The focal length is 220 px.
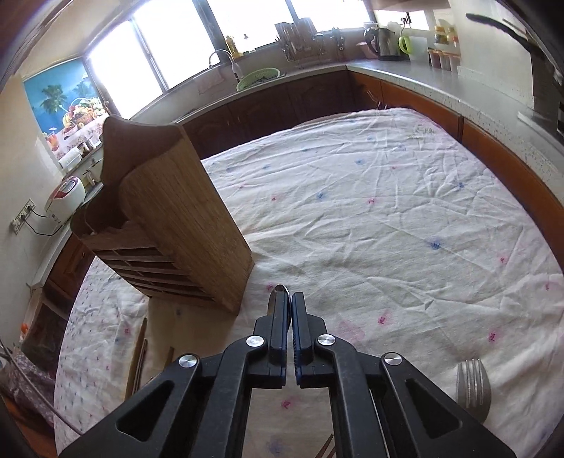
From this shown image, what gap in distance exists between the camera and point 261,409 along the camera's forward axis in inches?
4.64

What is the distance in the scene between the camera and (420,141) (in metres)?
0.259

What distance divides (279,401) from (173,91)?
2.107m

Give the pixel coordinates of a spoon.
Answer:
[271,303]

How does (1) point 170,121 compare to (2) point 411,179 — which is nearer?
(2) point 411,179

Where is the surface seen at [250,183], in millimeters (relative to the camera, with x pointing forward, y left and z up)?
(310, 53, 87)

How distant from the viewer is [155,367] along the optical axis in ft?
0.517

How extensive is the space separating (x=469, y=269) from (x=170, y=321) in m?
0.282

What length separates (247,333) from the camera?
16.3 cm

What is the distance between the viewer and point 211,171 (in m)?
0.386

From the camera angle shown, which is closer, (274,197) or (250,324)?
(250,324)

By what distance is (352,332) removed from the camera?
5.41 inches

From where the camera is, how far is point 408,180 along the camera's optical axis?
0.214 metres

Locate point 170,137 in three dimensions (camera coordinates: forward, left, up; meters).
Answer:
(0.118, 0.078, 0.070)

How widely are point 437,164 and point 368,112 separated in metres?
0.222

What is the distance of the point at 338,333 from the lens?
14.1cm

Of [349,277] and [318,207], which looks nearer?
[349,277]

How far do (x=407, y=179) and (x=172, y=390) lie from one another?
27.0 cm
